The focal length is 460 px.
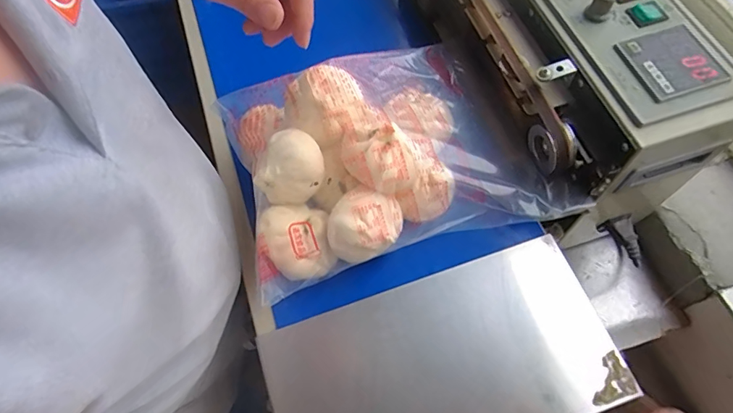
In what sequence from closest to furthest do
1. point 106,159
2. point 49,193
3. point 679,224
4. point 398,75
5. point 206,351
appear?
point 49,193 → point 106,159 → point 206,351 → point 398,75 → point 679,224

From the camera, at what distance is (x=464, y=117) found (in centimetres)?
48.1

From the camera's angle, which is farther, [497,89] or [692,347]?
[692,347]

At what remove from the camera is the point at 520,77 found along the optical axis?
44.8 cm

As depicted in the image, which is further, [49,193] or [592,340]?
[592,340]

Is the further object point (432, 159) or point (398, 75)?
point (398, 75)

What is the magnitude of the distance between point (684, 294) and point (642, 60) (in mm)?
314

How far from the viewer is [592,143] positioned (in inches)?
16.80

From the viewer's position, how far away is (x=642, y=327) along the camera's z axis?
573 mm

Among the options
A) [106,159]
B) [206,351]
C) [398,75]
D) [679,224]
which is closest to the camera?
[106,159]

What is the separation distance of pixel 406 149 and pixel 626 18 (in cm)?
26.4

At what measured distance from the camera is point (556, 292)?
1.518ft

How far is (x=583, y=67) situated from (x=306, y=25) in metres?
0.259

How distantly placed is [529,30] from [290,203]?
0.310m

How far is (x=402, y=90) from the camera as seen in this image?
455mm

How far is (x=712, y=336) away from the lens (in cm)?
53.9

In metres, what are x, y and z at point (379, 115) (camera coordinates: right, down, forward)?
(0.012, -0.083, 0.418)

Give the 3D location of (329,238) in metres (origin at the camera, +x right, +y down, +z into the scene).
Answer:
(-0.034, 0.029, 0.411)

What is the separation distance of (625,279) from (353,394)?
0.387 m

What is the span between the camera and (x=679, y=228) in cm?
56.2

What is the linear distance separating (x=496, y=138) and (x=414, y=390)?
0.323 metres

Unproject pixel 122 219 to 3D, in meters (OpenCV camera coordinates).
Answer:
(-0.141, 0.007, 0.263)

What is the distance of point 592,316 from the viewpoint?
1.412 ft
